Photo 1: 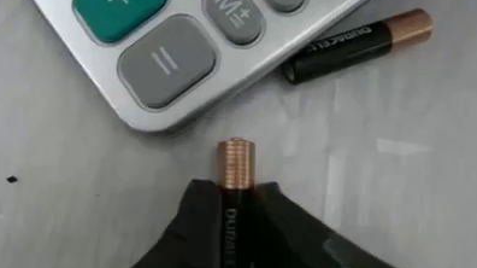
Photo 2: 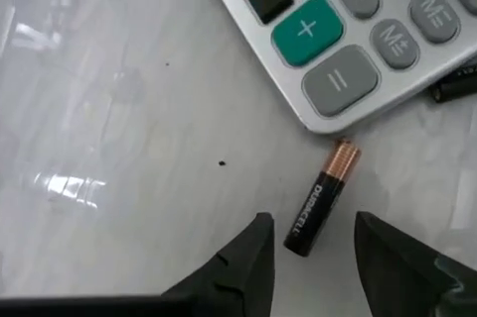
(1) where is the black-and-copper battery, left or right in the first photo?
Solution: right
